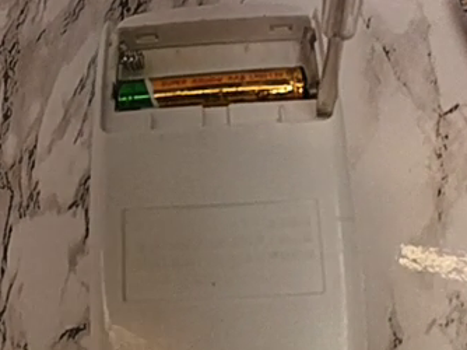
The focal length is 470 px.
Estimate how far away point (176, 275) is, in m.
0.086
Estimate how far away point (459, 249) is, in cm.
10.5
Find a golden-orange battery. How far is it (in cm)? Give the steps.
Position in the image: (213, 90)
Endpoints: (117, 97), (305, 82)
Span in the image = √((305 − 117)² + (97 − 82)²) = 189 px
Actual span ≈ 4.2 cm
Depth = focal length × actual span ÷ span in the image = 470 × 4.2 ÷ 189 = 10.4 cm
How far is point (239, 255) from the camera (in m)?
0.087
